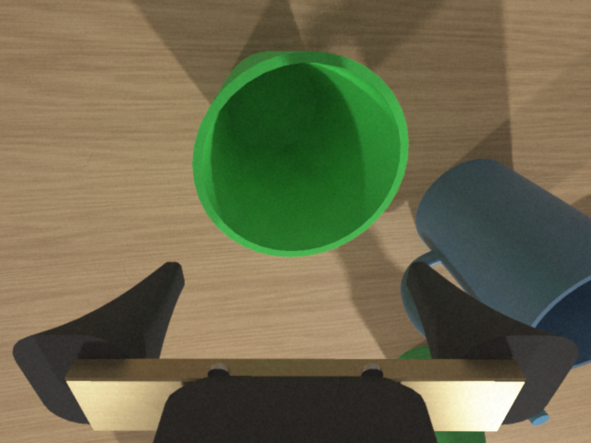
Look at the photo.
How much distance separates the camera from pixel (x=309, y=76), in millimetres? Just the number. 181
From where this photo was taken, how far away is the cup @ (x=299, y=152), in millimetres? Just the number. 196
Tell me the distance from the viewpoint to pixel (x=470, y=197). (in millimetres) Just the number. 215
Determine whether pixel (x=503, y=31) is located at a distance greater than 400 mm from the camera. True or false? False
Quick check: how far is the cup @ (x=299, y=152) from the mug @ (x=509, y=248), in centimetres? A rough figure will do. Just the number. 12
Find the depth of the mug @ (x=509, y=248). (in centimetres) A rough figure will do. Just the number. 18
